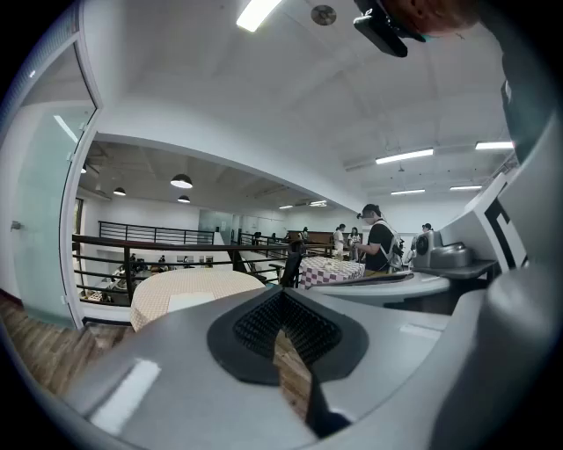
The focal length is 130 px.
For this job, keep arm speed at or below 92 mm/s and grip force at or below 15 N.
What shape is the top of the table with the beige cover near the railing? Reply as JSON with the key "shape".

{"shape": "round"}

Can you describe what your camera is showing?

A wide fisheye view of a bright indoor space with a dark railing, a glass door on the left, cloth-covered tables, and a person in a dark cap and apron standing at the right.

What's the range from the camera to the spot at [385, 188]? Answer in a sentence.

From where the picture was taken, the spot at [385, 188] is about 4.96 meters away.

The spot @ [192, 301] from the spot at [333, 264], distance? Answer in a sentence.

The estimated distance from the spot at [333, 264] to the spot @ [192, 301] is 1.86 meters.

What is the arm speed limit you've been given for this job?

The arm speed limit is 92 mm/s.

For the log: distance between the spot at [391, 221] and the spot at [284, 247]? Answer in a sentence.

The distance from the spot at [391, 221] to the spot at [284, 247] is 5.50 meters.

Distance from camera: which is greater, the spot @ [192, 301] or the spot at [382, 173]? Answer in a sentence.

Between the spot @ [192, 301] and the spot at [382, 173], the object deeper in the scene is the spot at [382, 173].

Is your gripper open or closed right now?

I can't tell for sure, because the gripper's jaws aren't clearly visible in this view.

